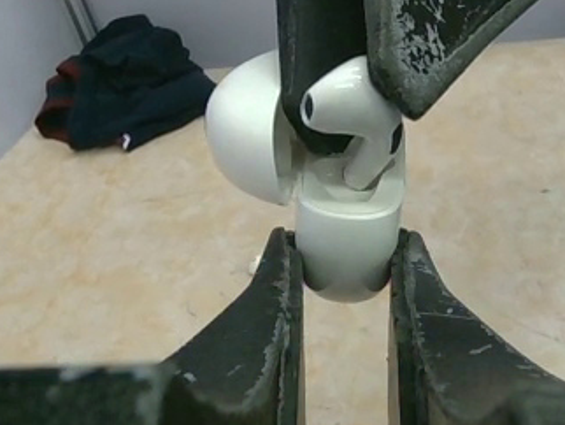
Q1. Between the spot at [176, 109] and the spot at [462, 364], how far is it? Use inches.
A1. 29.0 in

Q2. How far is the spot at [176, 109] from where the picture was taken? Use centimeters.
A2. 79.3 cm

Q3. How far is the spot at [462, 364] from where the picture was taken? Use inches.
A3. 3.3 in

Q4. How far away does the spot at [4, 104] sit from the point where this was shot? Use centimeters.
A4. 85.8 cm

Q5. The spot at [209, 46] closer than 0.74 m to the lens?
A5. no

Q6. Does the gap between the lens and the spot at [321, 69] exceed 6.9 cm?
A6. yes

